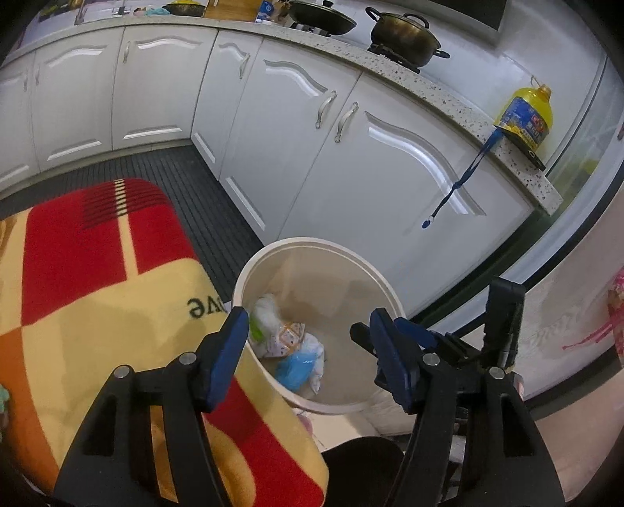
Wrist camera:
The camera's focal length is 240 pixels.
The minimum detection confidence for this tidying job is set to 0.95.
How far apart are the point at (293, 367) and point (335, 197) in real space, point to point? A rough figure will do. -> roughly 396 millimetres
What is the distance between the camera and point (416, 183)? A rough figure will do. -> Roughly 418 millimetres from the viewpoint.
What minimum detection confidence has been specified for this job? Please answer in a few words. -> A confidence of 0.95
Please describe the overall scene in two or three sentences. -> The photo shows a kitchen with white cabinets beneath a speckled light countertop, on which cookware and a yellow container stand. In the foreground, a round cream bin holds some discarded wrappers and bags, beside a surface covered with a red, yellow and orange patterned cloth. Dark gripper fingers extend into the view from the lower edge.
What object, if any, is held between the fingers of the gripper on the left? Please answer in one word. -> Nothing
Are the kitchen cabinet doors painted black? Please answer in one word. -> No
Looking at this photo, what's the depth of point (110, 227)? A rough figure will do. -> I'd estimate 177 millimetres.
